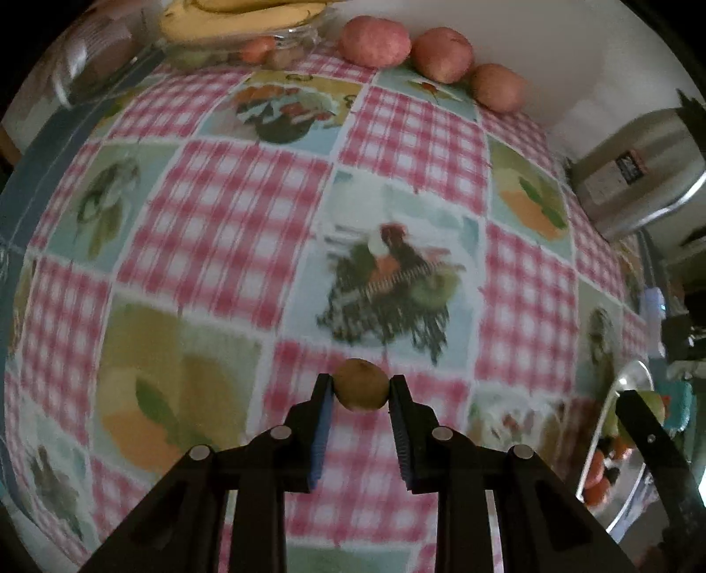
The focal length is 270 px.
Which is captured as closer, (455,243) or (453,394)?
(453,394)

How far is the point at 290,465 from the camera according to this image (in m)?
0.062

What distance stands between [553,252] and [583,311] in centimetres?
7.0

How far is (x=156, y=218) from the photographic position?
14.1 centimetres

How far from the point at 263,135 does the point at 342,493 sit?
253 mm

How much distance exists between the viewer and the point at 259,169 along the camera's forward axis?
16.2cm

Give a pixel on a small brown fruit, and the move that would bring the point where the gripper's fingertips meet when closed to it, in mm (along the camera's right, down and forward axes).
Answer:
(363, 384), offset (2, -5, -26)

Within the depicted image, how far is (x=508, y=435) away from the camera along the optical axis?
16.3 cm

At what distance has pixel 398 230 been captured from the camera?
0.570ft

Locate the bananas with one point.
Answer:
(244, 6)

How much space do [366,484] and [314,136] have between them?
24.4cm

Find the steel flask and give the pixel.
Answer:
[639,172]

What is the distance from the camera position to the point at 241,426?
0.132 m

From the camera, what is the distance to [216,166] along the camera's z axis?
15.6 cm

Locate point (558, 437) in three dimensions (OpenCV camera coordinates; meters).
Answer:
(0.179, 0.114, 0.173)

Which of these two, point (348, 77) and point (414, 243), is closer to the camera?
point (414, 243)

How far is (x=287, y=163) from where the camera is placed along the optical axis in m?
0.167

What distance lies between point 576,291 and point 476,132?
0.621 feet

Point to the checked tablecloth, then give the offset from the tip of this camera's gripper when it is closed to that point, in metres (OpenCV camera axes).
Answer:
[230, 230], offset (-0.080, -0.085, 0.021)

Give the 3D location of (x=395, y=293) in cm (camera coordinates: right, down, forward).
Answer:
(2.3, -1.0, 16.5)

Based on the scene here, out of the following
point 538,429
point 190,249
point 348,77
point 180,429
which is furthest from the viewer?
point 348,77
